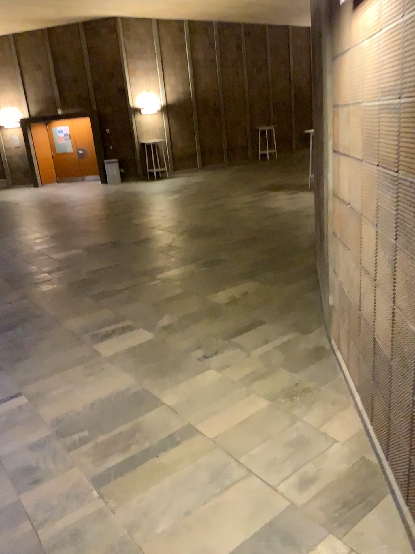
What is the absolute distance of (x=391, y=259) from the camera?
1.77 meters

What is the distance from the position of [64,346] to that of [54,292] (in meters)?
1.43

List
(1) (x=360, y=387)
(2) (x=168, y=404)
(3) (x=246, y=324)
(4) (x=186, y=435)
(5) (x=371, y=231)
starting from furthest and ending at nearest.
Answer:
(3) (x=246, y=324), (2) (x=168, y=404), (4) (x=186, y=435), (1) (x=360, y=387), (5) (x=371, y=231)

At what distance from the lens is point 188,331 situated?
3.72 metres

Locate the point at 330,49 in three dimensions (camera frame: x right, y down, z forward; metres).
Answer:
(0.71, -1.27, 2.64)

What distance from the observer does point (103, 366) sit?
327 cm

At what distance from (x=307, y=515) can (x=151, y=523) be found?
65 centimetres

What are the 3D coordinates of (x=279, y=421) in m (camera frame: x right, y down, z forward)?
(0.39, 0.81, 2.48)

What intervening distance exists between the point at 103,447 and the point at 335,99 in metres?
2.24

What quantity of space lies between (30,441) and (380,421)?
1.82m

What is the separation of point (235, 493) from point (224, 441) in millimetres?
354

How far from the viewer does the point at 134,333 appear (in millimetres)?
3762

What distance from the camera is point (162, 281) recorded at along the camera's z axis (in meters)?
4.93

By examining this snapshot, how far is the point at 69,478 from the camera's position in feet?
7.27

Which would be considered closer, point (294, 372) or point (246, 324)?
point (294, 372)

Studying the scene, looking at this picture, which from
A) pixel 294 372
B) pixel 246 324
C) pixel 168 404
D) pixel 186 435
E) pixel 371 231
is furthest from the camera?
pixel 246 324

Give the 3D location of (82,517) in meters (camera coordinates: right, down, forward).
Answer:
(-0.54, 1.06, 1.98)

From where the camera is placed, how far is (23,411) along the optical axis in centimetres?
280

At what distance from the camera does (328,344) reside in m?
3.22

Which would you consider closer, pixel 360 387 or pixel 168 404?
pixel 360 387

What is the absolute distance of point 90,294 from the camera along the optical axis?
4.75 metres

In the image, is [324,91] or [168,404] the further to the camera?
[324,91]

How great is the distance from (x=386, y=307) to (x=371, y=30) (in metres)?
1.07
